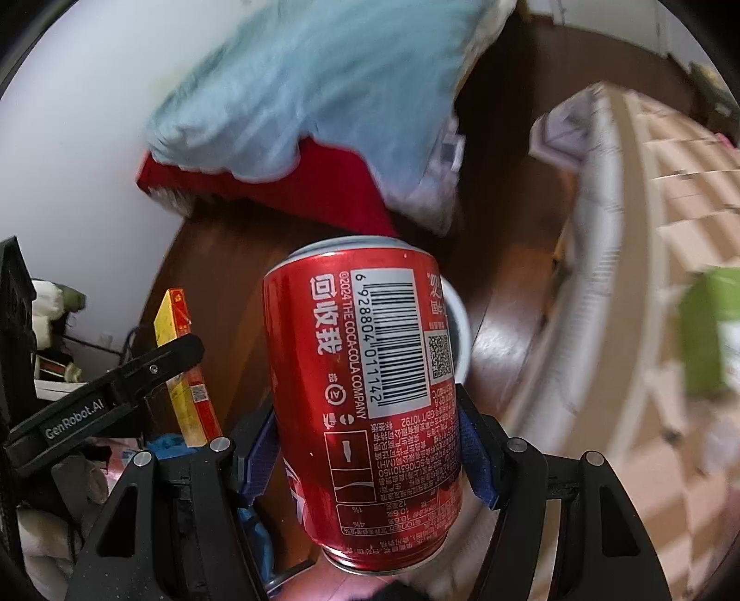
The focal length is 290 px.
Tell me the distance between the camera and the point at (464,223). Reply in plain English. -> From the lens, the point at (464,223) is about 65.9 centimeters away.
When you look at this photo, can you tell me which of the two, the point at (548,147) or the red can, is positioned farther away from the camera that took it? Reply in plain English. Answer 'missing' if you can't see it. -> Of the point at (548,147) and the red can, the one sitting further away is the point at (548,147).
